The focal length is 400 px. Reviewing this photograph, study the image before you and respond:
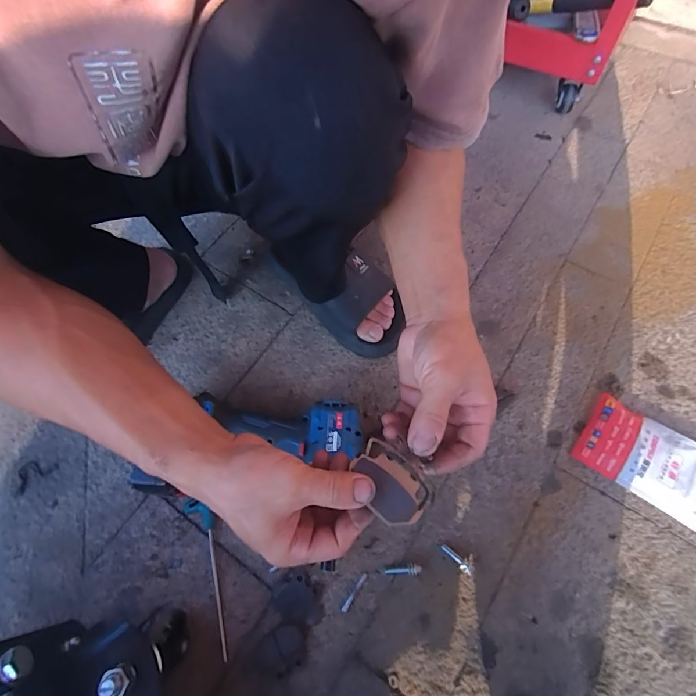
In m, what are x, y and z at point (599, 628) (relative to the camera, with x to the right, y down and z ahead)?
(0.261, 0.291, 0.411)

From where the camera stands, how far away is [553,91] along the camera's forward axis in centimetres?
75.1

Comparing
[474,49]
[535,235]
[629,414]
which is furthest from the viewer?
[535,235]

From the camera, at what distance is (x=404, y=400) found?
1.129 ft

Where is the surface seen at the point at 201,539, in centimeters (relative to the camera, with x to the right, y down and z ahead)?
(-17.2, 22.6, 46.7)

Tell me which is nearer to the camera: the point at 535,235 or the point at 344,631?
the point at 344,631

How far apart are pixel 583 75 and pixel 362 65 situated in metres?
0.664

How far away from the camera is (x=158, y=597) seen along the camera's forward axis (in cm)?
44.2

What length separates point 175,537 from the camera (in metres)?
0.470

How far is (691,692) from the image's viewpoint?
1.260 feet

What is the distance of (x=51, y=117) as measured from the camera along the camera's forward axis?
0.235m

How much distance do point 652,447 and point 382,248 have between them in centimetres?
44.3

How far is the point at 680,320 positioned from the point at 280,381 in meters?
0.564

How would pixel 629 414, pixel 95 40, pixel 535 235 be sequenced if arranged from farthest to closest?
pixel 535 235 → pixel 629 414 → pixel 95 40

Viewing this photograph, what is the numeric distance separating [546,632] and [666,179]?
70.4 centimetres

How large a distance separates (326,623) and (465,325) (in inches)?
13.88

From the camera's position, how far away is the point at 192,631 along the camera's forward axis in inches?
16.59

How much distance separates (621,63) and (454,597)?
3.260ft

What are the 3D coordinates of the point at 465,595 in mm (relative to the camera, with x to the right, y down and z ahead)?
(127, 269, 430)

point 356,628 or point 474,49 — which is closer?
point 474,49

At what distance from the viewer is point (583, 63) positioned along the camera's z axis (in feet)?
2.116

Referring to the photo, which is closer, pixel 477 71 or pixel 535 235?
pixel 477 71

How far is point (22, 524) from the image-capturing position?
48.1 centimetres
